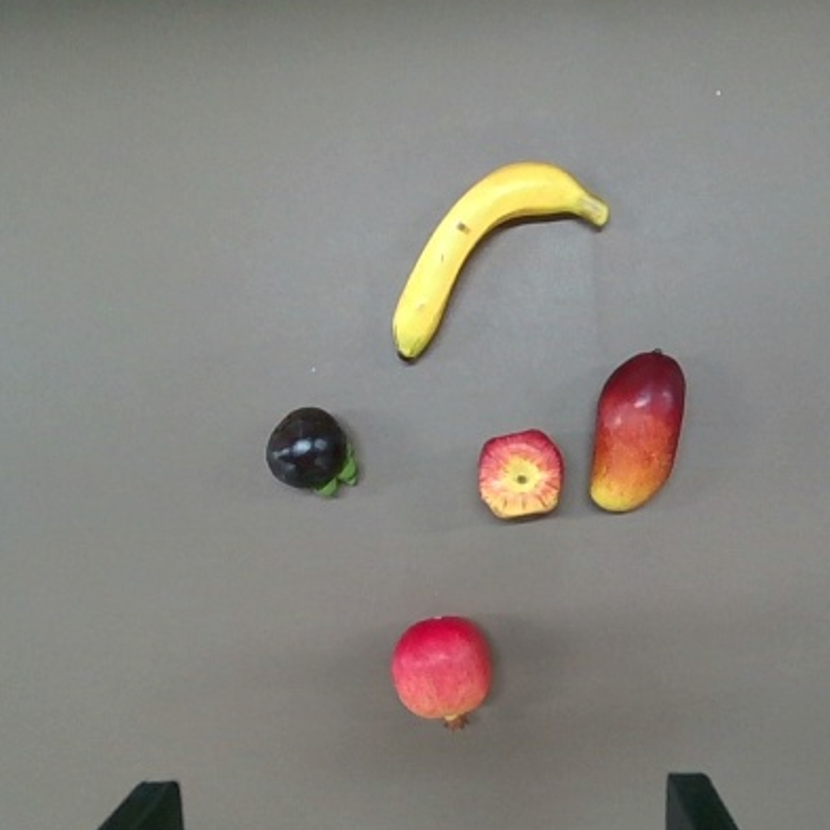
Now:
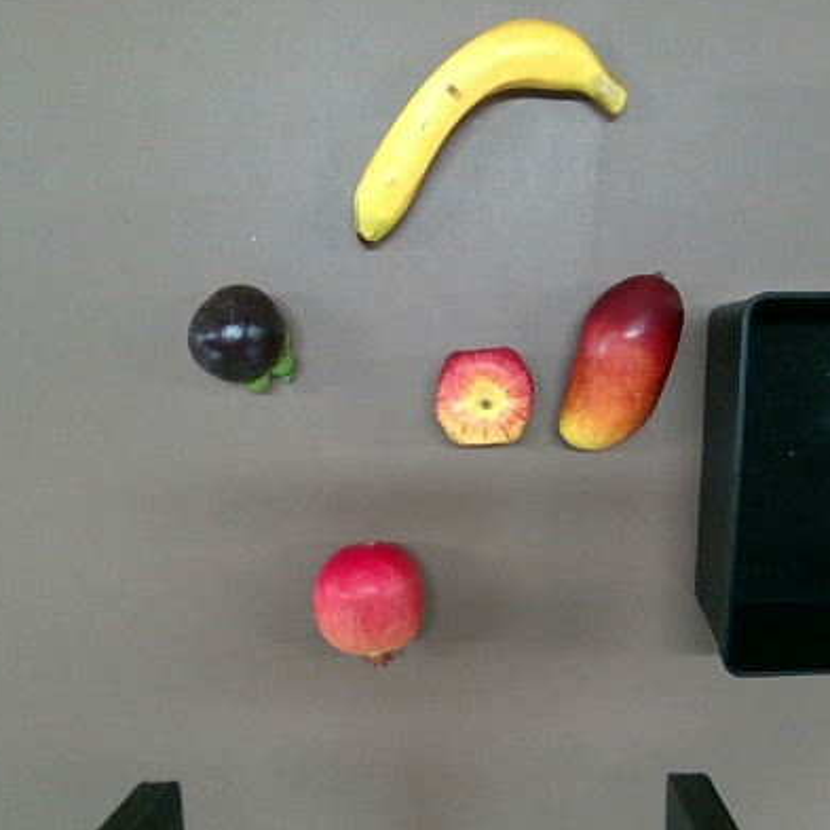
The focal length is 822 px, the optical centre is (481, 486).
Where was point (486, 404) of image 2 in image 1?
[522, 479]
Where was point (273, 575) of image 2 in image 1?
[356, 658]
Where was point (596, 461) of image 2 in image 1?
[627, 520]
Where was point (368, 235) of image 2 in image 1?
[407, 353]
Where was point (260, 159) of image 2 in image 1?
[314, 305]
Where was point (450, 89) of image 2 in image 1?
[460, 227]
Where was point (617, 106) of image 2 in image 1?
[601, 219]
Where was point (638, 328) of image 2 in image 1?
[645, 397]
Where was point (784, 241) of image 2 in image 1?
[767, 308]
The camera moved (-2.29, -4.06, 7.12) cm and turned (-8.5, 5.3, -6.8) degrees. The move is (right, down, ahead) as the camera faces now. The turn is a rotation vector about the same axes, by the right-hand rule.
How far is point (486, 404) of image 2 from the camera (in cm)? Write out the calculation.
Same point in image 1: (522, 479)
Lens distortion: small
With the camera's turn undone = (522, 479) rotated by (8.5, -5.3, 6.8) degrees = (454, 357)
Parallax in y = 357 - 404 = -47 px
Pixels from centre = 357 - 486 = -129 px
Depth = (focal length * move down - pixels from centre * move ahead) / parallax = (822 * (-4.06) - (-129) * 7.12) / (-47) = (-3337.32 - (-918.48)) / (-47) = -2418.84 / (-47) = 51.5 cm
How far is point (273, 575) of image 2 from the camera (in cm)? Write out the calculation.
Same point in image 1: (356, 658)
Lens distortion: small
With the camera's turn undone = (356, 658) rotated by (8.5, -5.3, 6.8) degrees = (268, 516)
Parallax in y = 516 - 575 = -59 px
Pixels from centre = 516 - 486 = 30 px
Depth = (focal length * move down - pixels from centre * move ahead) / parallax = (822 * (-4.06) - 30 * 7.12) / (-59) = (-3337.32 - 213.6) / (-59) = -3550.92 / (-59) = 60.2 cm
